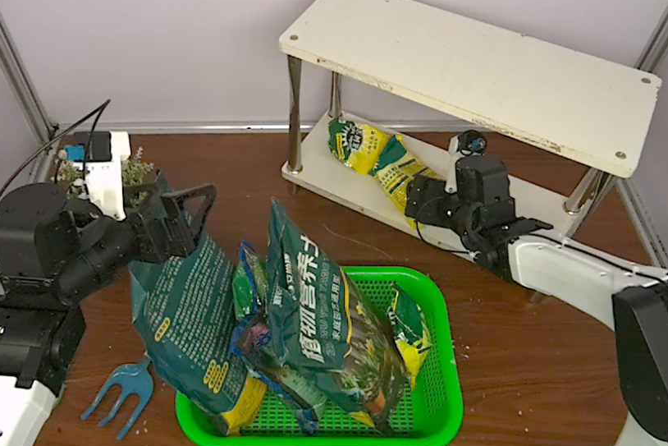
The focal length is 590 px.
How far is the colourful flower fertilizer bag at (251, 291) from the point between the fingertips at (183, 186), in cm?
18.0
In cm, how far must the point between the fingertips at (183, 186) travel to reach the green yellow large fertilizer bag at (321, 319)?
23.2
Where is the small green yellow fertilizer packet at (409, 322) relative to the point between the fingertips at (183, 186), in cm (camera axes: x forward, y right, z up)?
14.9, 29.4, -19.3
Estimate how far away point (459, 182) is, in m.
0.773
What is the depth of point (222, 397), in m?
0.748
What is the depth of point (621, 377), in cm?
52.4
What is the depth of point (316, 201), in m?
1.067
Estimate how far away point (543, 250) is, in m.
0.653
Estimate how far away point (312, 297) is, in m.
0.737
